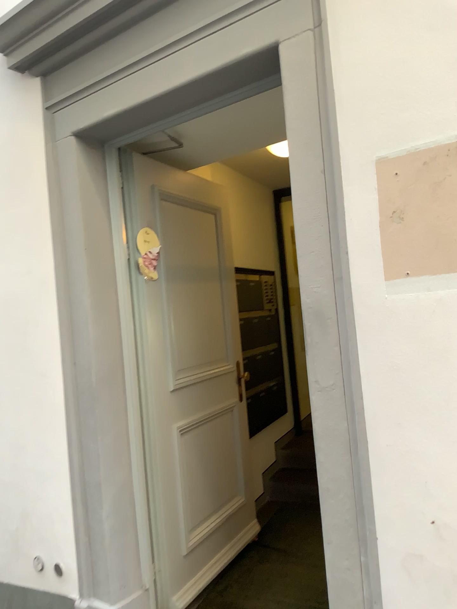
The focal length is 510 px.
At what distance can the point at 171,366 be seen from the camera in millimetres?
2637

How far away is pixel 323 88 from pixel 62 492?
6.67ft

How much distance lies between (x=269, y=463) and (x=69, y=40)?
10.9 feet

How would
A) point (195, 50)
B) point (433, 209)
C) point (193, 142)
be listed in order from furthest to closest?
point (193, 142)
point (195, 50)
point (433, 209)

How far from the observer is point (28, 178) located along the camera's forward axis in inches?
96.6

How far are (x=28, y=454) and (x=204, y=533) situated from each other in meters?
1.04

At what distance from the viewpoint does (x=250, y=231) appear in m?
4.32

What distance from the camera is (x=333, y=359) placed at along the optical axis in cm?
154

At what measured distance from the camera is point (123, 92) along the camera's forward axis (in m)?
2.07

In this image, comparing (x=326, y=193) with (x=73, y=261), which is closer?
(x=326, y=193)

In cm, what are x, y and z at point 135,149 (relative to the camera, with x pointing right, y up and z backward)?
(-46, 75, -256)

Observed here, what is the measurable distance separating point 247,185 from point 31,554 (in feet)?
10.3

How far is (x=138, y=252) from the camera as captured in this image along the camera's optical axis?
2480mm

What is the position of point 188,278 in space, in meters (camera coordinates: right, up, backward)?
(-0.22, 0.11, -2.88)

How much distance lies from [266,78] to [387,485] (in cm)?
144

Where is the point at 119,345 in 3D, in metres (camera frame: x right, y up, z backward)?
(-0.50, -0.22, -2.36)

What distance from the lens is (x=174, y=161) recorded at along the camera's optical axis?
9.27ft

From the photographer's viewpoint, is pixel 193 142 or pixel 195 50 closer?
pixel 195 50

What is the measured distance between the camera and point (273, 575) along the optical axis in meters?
2.80

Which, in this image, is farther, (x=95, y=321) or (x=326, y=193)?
(x=95, y=321)

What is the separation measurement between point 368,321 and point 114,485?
4.77ft

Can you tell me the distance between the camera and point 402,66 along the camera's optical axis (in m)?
1.37

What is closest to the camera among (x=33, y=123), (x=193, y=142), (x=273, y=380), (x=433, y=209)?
(x=433, y=209)
